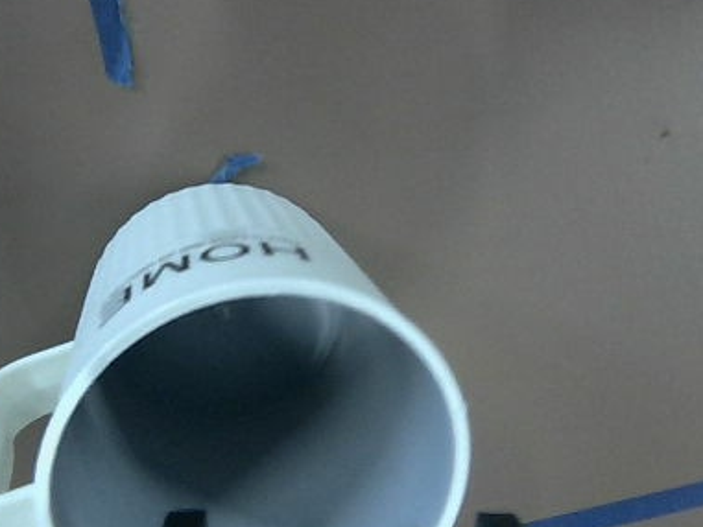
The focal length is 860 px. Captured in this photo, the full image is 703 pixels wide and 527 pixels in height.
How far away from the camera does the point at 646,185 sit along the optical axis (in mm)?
264

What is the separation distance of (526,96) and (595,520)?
0.487 feet

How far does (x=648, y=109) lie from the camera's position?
257 mm

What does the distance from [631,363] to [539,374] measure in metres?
0.03

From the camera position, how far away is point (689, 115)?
26.0cm

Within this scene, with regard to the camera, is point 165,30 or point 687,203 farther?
point 687,203

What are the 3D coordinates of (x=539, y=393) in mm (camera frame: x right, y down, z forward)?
(60, 42, 280)

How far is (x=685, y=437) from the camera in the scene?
0.974 ft

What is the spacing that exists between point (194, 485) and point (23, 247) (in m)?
0.08

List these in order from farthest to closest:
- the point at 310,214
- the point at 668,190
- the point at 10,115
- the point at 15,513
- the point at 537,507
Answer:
the point at 537,507 > the point at 668,190 > the point at 310,214 > the point at 10,115 > the point at 15,513

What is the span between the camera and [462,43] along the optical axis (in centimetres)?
24.0

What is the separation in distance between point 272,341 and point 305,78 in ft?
0.25

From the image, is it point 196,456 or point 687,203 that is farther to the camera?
point 687,203

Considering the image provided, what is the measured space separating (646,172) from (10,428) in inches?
7.62

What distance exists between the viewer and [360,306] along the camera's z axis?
152 mm

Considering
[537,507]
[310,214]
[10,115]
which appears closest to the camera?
[10,115]

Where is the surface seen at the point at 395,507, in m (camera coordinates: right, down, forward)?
(0.009, 0.053, 0.188)

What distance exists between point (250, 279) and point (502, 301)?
133mm

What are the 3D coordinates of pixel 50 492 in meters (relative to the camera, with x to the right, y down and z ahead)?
(-0.054, 0.042, 0.151)

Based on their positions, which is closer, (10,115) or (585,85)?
(10,115)

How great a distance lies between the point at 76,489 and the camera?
0.17 m

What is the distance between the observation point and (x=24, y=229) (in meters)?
0.23

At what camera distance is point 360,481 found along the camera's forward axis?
0.666 ft
